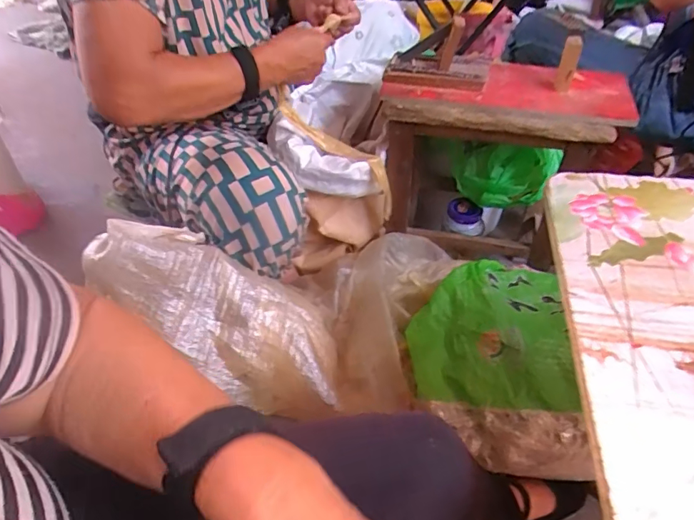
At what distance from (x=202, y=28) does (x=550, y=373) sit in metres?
0.694

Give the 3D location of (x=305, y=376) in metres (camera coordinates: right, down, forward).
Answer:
(-0.052, 0.145, 0.594)

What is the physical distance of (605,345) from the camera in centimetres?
35.4

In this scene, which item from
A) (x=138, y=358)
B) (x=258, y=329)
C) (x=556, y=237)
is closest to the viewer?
(x=138, y=358)

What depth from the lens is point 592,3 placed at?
5.587 ft

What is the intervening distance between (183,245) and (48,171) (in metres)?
1.057

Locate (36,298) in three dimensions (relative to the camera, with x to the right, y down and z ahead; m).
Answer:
(-0.162, 0.020, 0.249)

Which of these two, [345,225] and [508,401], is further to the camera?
[345,225]

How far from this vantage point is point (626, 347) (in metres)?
0.353

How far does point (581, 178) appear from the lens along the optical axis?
0.490 m

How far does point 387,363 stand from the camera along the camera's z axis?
2.196 ft

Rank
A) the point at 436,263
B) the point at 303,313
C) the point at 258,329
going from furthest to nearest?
the point at 436,263, the point at 303,313, the point at 258,329

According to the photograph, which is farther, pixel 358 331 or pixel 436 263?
pixel 436 263

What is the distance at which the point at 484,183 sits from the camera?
35.52 inches

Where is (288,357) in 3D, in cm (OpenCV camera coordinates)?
(-7.3, 12.1, 59.2)

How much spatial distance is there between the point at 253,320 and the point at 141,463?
1.119ft

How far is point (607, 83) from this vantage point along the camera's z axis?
29.45 inches

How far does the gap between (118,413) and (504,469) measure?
0.578 meters

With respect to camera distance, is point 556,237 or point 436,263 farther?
point 436,263

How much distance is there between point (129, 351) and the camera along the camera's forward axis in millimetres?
277

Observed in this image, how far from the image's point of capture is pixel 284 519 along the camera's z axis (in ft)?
0.622

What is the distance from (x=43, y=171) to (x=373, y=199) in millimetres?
1048

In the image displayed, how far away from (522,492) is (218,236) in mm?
530
